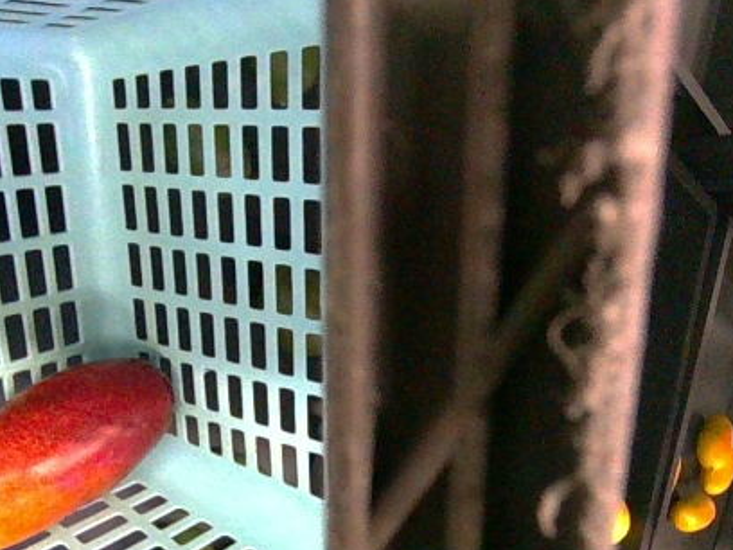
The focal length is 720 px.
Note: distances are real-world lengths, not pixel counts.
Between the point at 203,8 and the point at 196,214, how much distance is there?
7.8cm

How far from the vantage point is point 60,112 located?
1.010 ft

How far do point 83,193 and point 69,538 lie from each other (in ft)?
0.491

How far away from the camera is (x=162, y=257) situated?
31.3 centimetres

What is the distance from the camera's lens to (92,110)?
1.030ft

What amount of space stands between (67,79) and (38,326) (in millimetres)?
109

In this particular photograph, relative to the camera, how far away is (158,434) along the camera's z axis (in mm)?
306

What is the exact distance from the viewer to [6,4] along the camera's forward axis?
0.912ft

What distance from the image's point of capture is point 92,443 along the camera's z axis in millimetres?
277

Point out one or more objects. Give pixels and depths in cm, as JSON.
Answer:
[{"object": "mango", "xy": [38, 457], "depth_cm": 26.2}]

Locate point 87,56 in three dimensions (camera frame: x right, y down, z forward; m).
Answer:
(-0.118, -0.092, 0.306)

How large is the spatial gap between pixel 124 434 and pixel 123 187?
0.356 ft

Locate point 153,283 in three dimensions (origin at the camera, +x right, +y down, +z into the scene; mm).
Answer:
(-96, 4, 321)

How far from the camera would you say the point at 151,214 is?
1.024ft

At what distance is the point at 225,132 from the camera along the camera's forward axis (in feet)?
0.901
